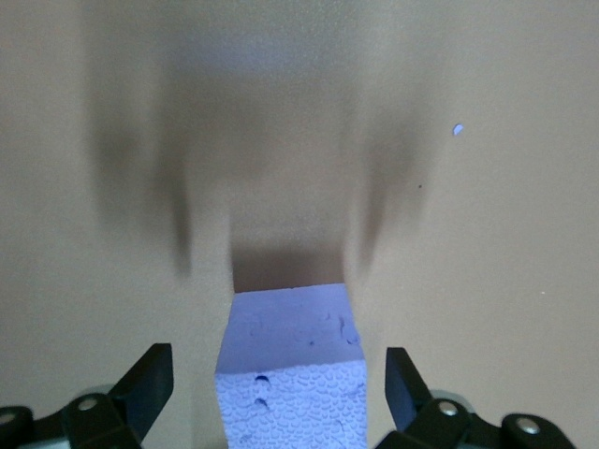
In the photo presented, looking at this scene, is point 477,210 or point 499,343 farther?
point 499,343

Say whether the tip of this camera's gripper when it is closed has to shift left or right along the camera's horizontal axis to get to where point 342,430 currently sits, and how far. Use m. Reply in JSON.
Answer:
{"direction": "right", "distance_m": 0.026}

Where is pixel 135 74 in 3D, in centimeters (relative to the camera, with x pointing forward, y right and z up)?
(15.3, -7.1, 6.6)

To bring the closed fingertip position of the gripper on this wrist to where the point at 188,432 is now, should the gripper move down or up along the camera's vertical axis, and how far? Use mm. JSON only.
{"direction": "down", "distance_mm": 67}

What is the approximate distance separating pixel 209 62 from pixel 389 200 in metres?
0.104

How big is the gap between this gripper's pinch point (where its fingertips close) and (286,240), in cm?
6.0

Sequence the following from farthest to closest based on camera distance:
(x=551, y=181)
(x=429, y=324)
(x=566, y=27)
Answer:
(x=429, y=324), (x=551, y=181), (x=566, y=27)

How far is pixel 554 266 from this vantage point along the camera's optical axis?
0.198 metres

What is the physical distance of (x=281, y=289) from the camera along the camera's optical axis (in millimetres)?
194

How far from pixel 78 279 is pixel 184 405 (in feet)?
0.324

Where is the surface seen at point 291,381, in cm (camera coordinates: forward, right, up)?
(13.2, -0.4, -5.6)

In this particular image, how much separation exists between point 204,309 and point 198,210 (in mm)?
56

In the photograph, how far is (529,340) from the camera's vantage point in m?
0.216

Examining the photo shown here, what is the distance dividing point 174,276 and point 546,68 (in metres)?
0.203

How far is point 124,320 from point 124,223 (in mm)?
57

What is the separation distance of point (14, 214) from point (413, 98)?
0.195 m

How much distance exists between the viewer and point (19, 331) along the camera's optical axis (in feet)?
0.639

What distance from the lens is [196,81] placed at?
6.13 inches

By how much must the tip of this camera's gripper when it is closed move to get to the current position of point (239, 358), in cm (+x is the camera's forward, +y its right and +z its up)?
(-2.7, -1.4, 1.3)

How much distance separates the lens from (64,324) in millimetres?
195

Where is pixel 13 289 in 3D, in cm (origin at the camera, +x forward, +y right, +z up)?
(18.6, -14.9, -3.2)

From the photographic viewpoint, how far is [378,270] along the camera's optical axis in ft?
0.634

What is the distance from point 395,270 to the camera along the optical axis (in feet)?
0.636

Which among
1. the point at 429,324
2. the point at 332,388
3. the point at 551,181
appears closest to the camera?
the point at 332,388

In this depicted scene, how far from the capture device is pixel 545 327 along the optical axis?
0.700ft

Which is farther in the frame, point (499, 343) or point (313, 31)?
point (499, 343)

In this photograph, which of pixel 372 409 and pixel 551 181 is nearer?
pixel 551 181
